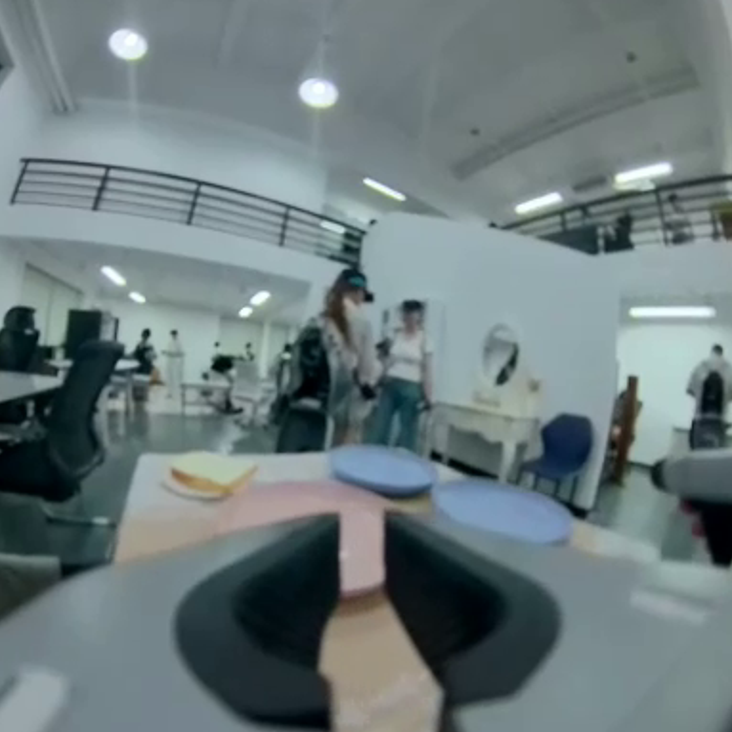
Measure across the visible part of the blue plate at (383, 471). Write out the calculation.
Actual size ≈ 23.2 cm
Edges: (332, 464), (436, 478)
Apparent size = √((436 - 332)² + (478 - 464)²) = 105 px
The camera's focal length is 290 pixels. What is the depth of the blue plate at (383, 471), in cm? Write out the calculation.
Depth = focal length · actual size / apparent size = 290 · 23.2 / 105 = 64.1 cm
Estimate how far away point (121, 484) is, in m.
1.59
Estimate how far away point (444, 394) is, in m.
3.18
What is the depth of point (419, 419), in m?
2.04
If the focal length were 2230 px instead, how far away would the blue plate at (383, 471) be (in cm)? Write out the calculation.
Depth = focal length · actual size / apparent size = 2230 · 23.2 / 105 = 492.7 cm
